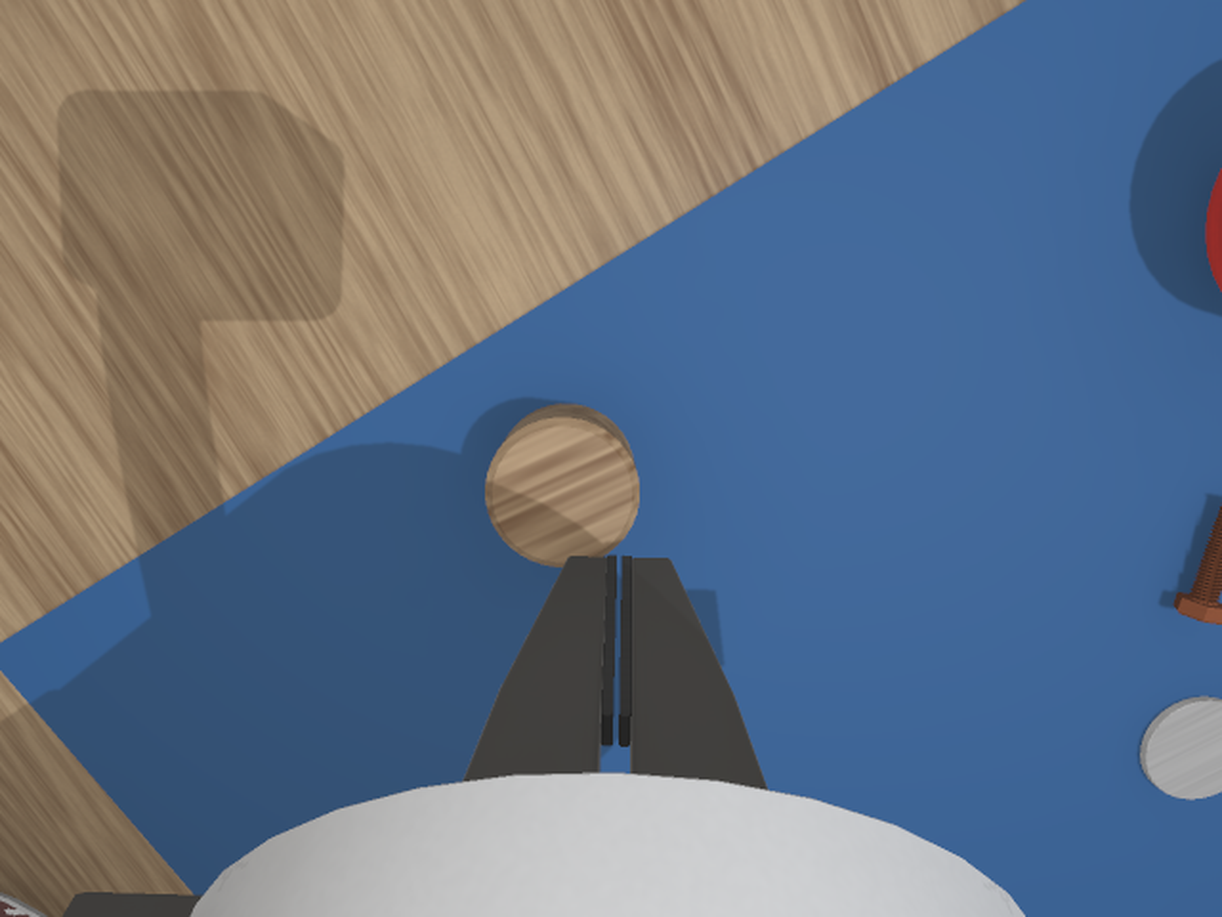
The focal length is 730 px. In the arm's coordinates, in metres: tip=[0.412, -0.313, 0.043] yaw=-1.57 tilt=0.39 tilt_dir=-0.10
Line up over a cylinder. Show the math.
Cylinder: pixel (562, 486)
Going straight down, the gripper lands at: (614, 525)
Gap right in the picture ≈ -0.010 m
Gap up in the picture ≈ 0.013 m
Picture right, in the arm's axes = (cos(yaw), sin(yaw)) = (cos(-1.57), sin(-1.57)) = (0.001, -1.000)
Picture up, in the arm's axes = (-sin(yaw), cos(yaw)) = (1.000, 0.001)
Move = gap right * picture right + gap up * picture up = -0.010 * (0.001, -1.000) + 0.013 * (1.000, 0.001) = (0.013, 0.010) m
New position = tip + move = (0.412, -0.313) + (0.013, 0.010) = (0.425, -0.303) m
Length of the move = sqrt(0.013^2 + 0.010^2) = 0.016 m
Already lined up (within 0.02 m)? 0.016 < 0.02, so yes
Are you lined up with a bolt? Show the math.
Bolt: pixel (1205, 583)
Going straight down, the gripper lands at: (614, 525)
Gap right in the picture ≈ 0.119 m
Gap up in the picture ≈ -0.009 m
Picture right, in the arm's axes = (cos(yaw), sin(yaw)) = (cos(-1.57), sin(-1.57)) = (0.001, -1.000)
Picture up, in the arm's axes = (-sin(yaw), cos(yaw)) = (1.000, 0.001)
Move = gap right * picture right + gap up * picture up = 0.119 * (0.001, -1.000) + (-0.009) * (1.000, 0.001) = (-0.009, -0.119) m
New position = tip + move = (0.412, -0.313) + (-0.009, -0.119) = (0.403, -0.432) m
Length of the move = sqrt((-0.009)^2 + (-0.119)^2) = 0.119 m
Lined up (within 0.02 m)? 0.119 >= 0.02, so no
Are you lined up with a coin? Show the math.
Coin: pixel (1186, 749)
Going straight down, the gripper lands at: (614, 525)
Gap right in the picture ≈ 0.124 m
Gap up in the picture ≈ -0.048 m
Picture right, in the arm's axes = (cos(yaw), sin(yaw)) = (cos(-1.57), sin(-1.57)) = (0.001, -1.000)
Picture up, in the arm's axes = (-sin(yaw), cos(yaw)) = (1.000, 0.001)
Move = gap right * picture right + gap up * picture up = 0.124 * (0.001, -1.000) + (-0.048) * (1.000, 0.001) = (-0.048, -0.124) m
New position = tip + move = (0.412, -0.313) + (-0.048, -0.124) = (0.364, -0.437) m
Length of the move = sqrt((-0.048)^2 + (-0.124)^2) = 0.133 m
Lined up (within 0.02 m)? 0.133 >= 0.02, so no
